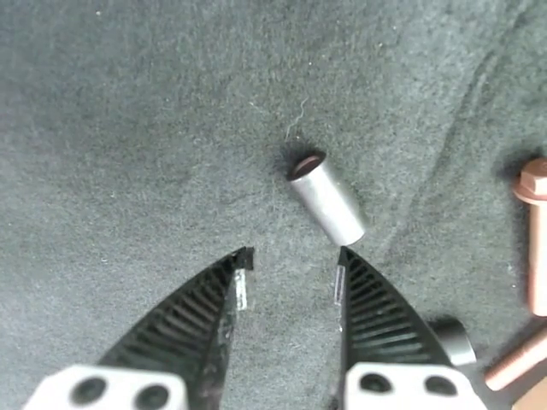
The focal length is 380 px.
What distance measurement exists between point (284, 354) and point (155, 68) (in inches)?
6.03

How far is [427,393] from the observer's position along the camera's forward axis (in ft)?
0.246

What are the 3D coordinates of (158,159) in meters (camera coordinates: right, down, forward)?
(-0.051, -0.019, 0.159)

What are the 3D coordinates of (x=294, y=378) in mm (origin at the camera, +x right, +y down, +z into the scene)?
(6, 97, 216)

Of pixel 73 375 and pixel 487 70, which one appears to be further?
pixel 487 70

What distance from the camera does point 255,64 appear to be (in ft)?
0.452

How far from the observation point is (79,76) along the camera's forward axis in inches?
5.73

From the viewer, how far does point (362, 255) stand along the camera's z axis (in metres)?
0.173

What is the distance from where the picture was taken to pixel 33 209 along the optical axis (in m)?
0.177

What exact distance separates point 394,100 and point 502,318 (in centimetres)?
11.9

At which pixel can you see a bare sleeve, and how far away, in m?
(327, 199), 0.146 m

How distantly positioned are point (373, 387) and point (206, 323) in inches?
1.71

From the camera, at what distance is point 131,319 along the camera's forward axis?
206 millimetres

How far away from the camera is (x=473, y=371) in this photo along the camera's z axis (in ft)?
0.658

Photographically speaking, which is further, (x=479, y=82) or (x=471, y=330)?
(x=471, y=330)

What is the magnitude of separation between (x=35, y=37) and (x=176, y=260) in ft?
0.347

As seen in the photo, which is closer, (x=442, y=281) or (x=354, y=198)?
(x=354, y=198)

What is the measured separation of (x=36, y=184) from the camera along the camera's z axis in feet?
0.558
